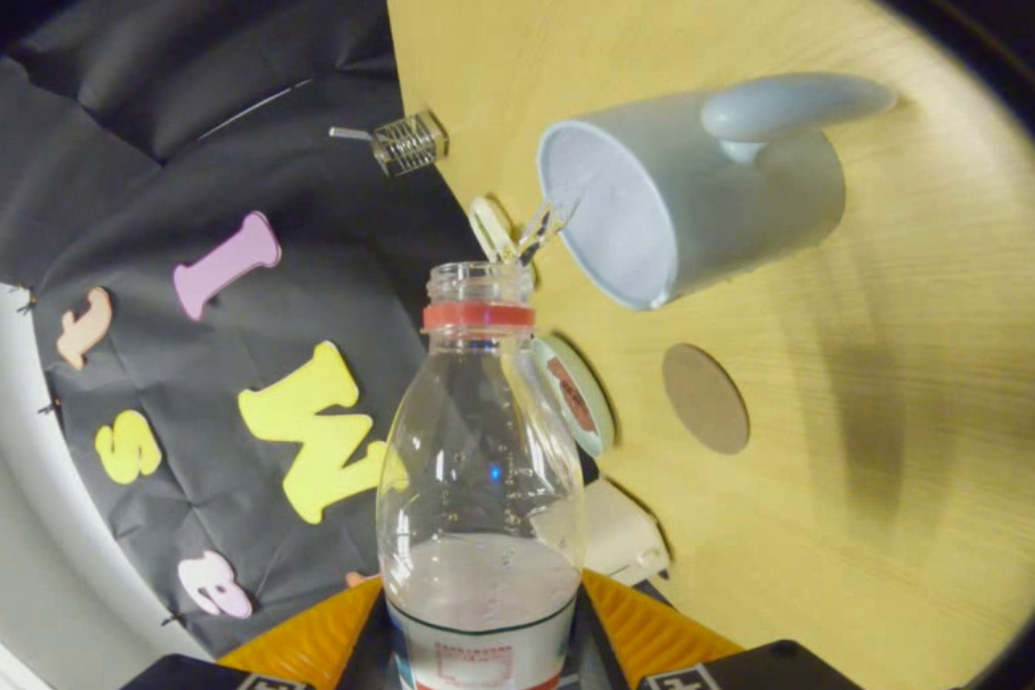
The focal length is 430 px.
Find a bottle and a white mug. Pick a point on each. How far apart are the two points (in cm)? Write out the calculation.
Bottle: at (482, 537), depth ≈ 10.1 cm
White mug: at (694, 176), depth ≈ 8.8 cm
Gap across the image ≈ 11.9 cm
Depth gap = 10.1 − 8.8 = 1.3 cm
Total distance = √(gap across the image² + depth gap²) = √(11.9² + 1.3²) = 12.0 cm
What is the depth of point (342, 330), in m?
0.798
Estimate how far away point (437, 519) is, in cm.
10.2
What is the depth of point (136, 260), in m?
0.788
